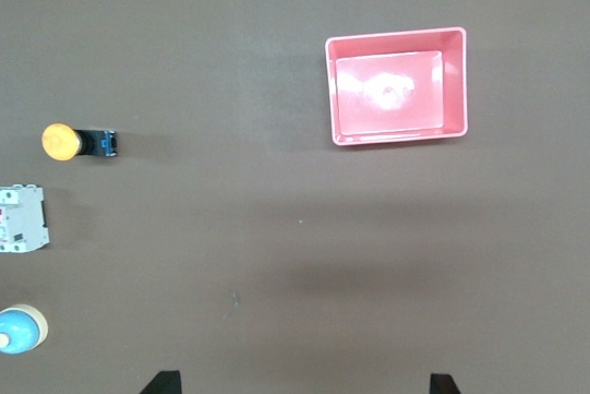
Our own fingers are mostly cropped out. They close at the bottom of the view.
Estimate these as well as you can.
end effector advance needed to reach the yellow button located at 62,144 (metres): 0.298
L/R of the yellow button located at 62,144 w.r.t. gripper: left
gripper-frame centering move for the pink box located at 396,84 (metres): right 0.084, then up 0.193
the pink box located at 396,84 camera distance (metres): 0.499
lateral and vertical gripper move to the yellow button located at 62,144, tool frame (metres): left 0.278, then up 0.118
